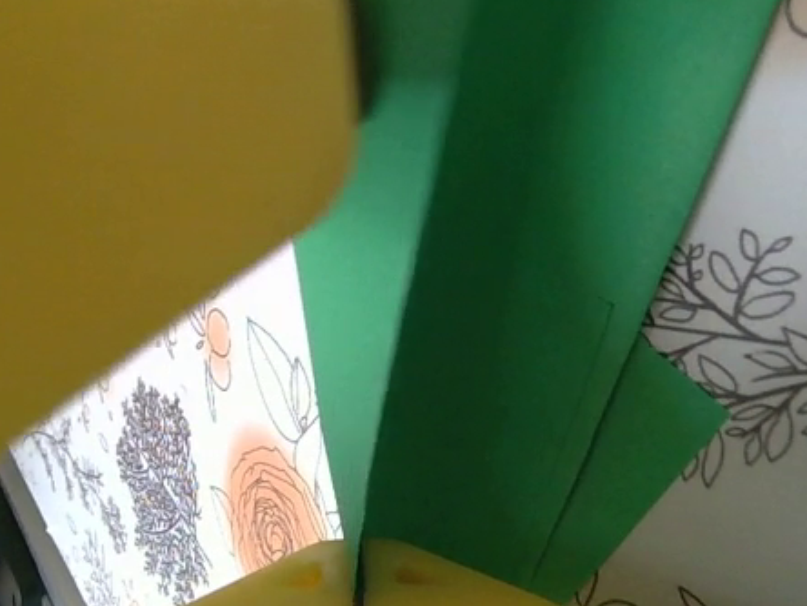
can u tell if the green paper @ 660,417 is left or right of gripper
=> Right
